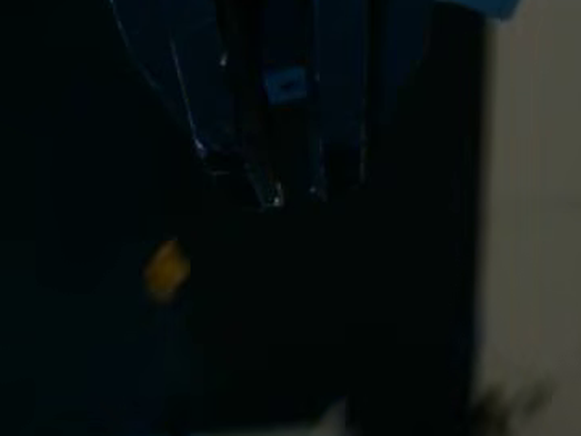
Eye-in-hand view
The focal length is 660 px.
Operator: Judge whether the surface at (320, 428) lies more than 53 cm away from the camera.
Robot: Yes
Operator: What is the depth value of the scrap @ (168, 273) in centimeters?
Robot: Depth: 76.0 cm.
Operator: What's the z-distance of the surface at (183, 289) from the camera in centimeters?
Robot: Its depth is about 76.8 cm.
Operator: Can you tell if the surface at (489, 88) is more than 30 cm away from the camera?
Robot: Yes
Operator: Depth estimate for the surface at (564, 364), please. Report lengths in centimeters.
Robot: About 83.8 cm.
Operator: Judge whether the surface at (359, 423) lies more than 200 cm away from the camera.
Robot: No
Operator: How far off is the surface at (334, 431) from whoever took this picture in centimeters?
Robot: It's about 83.0 cm away.
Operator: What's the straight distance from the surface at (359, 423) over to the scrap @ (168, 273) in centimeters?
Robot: The distance is about 30.8 cm.
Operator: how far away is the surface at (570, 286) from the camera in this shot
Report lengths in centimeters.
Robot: I'd say 80.3 cm.
